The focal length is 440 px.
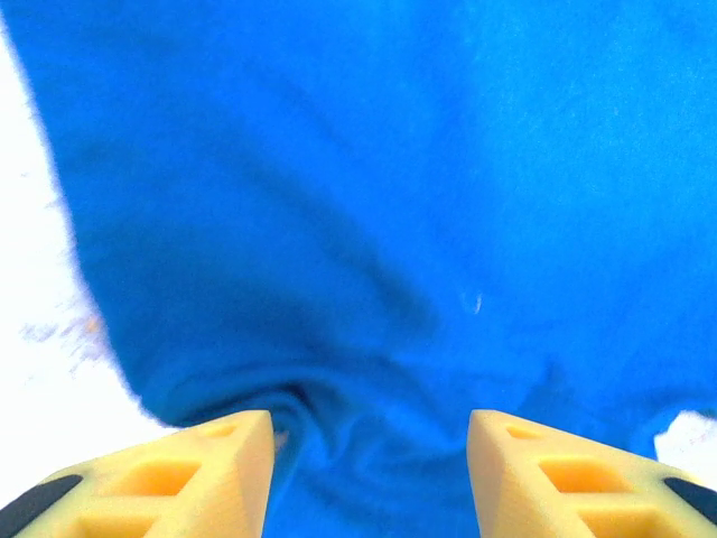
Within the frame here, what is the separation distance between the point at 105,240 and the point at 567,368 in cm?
15.9

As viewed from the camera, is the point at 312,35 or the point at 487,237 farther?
the point at 487,237

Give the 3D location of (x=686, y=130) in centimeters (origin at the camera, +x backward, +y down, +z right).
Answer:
(-16.2, -5.2, 12.0)

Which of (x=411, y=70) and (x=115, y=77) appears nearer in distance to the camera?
(x=115, y=77)

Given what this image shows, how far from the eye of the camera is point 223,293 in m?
0.118

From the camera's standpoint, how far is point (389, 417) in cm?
13.7

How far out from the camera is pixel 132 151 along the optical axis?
0.105m

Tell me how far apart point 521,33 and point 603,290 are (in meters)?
0.096

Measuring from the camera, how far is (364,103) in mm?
122

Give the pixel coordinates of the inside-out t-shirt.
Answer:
[392,168]

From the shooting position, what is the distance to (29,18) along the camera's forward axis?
94mm

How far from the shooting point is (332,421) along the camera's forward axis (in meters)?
0.133

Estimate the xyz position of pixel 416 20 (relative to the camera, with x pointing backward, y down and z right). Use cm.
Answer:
(-12.3, -7.0, 1.5)

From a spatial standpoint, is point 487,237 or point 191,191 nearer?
point 191,191

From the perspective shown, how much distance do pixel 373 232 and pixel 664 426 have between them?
0.162 meters

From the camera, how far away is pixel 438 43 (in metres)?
0.126

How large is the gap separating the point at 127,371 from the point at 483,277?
108 mm

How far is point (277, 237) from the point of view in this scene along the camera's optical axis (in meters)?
0.119
